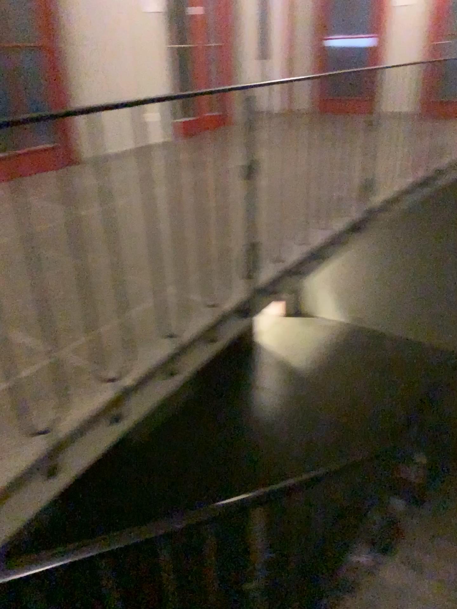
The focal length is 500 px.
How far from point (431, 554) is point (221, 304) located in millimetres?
2237

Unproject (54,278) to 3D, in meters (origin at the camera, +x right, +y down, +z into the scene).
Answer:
(-0.90, -0.10, 2.62)

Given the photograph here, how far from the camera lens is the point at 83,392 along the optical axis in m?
1.80

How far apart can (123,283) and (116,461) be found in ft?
3.47

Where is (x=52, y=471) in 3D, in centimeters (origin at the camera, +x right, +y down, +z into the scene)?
(-56, 55, 160)

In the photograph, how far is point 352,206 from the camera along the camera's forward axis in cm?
368

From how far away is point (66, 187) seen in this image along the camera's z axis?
14.7 feet

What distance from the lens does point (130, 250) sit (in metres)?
2.95

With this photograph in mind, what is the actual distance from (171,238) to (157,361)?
4.50ft

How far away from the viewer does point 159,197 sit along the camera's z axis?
3979mm

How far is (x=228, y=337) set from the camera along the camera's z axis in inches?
79.8

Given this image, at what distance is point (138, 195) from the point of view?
4.07 meters

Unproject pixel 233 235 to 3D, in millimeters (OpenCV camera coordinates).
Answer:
(36, -388, 3141)

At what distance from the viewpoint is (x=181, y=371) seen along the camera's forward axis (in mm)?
1827

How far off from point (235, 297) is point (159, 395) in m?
0.81

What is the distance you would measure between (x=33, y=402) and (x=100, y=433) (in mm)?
258

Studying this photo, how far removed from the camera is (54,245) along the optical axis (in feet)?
10.2
